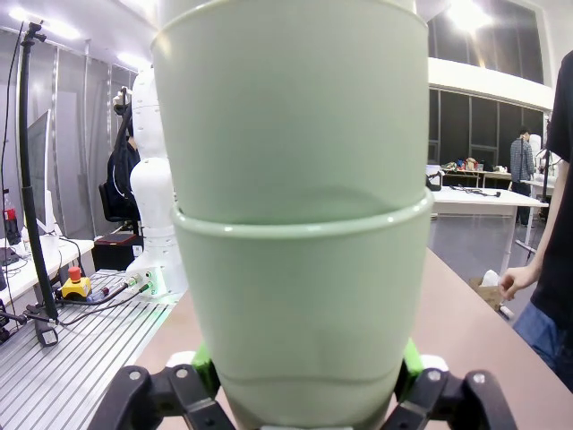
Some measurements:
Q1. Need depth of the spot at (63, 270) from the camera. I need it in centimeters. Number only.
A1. 89.9

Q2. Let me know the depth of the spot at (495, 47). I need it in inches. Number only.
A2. 170.9

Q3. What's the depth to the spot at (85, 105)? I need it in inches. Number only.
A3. 140.5

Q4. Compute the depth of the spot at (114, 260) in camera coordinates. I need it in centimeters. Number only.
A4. 221.8

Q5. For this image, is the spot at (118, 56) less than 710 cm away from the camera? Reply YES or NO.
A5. YES

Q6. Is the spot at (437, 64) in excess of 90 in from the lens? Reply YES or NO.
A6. YES

